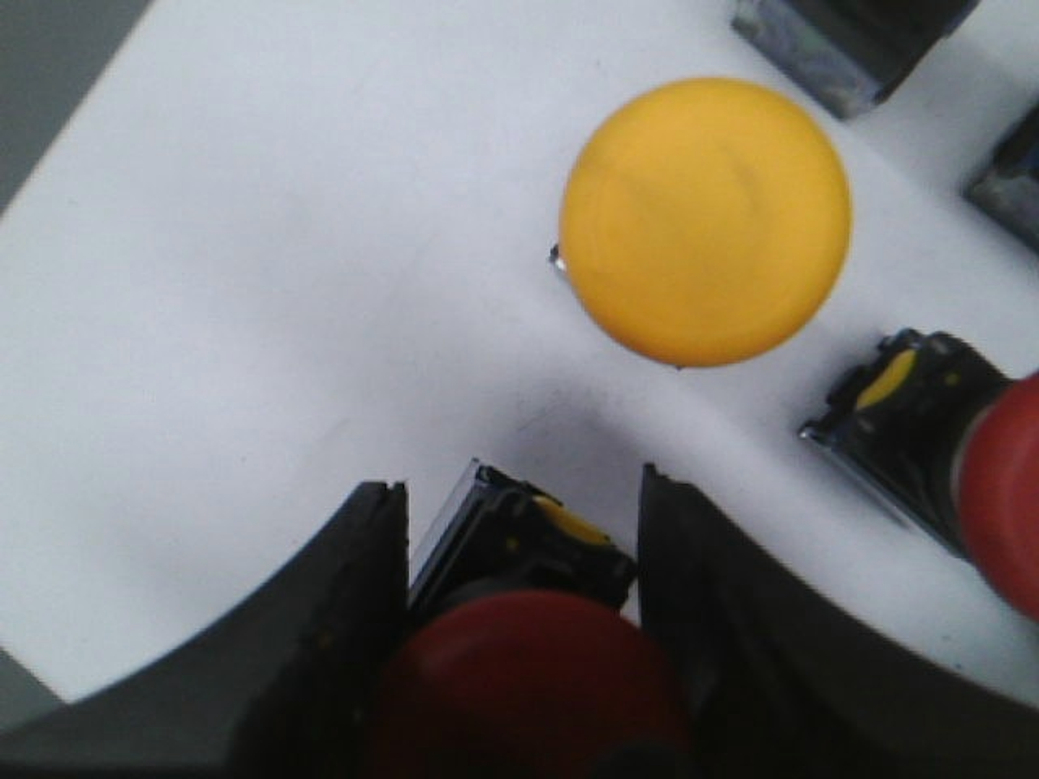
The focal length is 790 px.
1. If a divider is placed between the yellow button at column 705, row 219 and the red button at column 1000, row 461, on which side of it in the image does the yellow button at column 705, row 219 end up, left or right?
left
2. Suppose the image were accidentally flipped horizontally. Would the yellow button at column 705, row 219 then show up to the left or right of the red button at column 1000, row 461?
right
